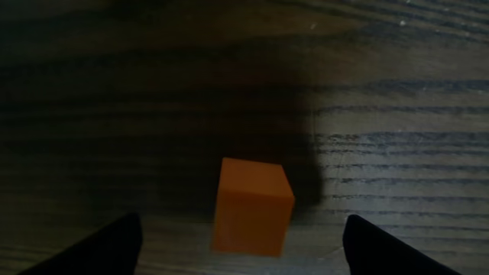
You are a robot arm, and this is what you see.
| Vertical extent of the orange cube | 3 centimeters |
